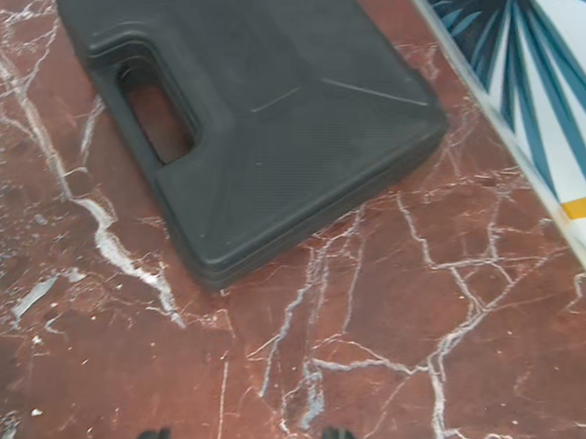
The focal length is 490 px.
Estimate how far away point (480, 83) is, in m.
0.454
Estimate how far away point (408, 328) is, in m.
0.323
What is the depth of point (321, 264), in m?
0.338
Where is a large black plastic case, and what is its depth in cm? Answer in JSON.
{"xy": [217, 9], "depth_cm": 33.5}
